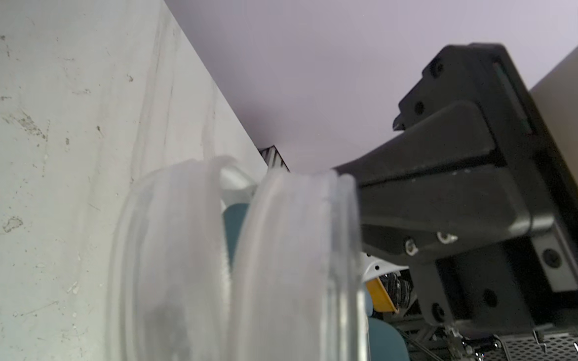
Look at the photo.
distance camera to the spot at pixel x=106, y=136: 34.9 cm
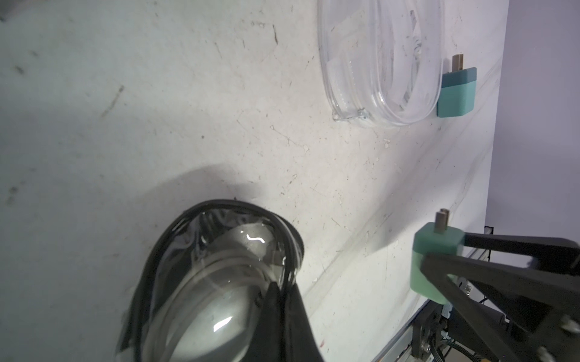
distance camera to the spot at pixel x=400, y=214: 21.5 cm
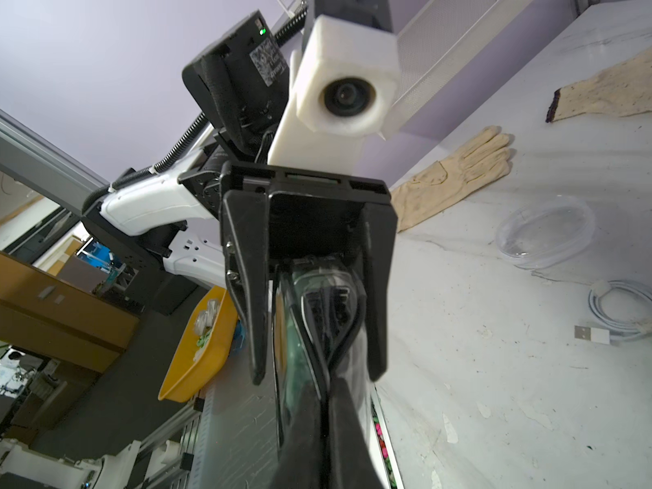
distance camera to the spot at pixel x=620, y=157: 36.5 cm
